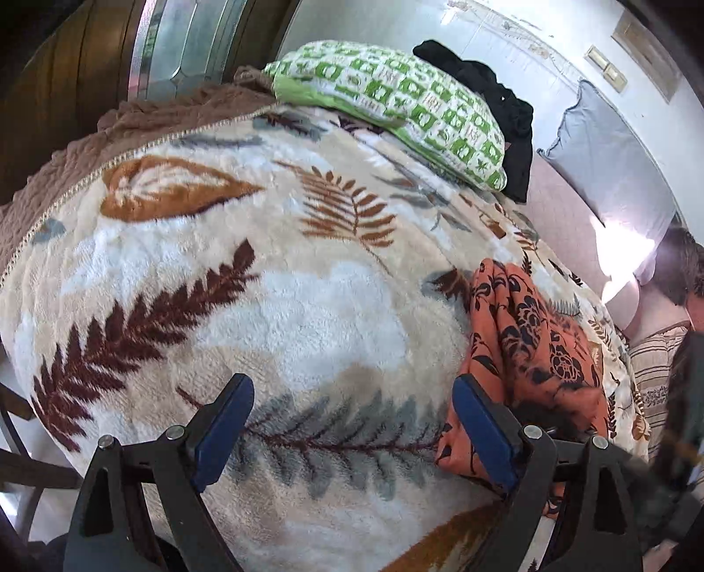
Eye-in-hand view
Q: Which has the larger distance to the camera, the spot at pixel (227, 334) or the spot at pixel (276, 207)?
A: spot at pixel (276, 207)
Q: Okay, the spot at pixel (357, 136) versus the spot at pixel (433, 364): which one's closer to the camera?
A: spot at pixel (433, 364)
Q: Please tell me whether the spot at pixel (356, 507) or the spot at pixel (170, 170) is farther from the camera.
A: spot at pixel (170, 170)
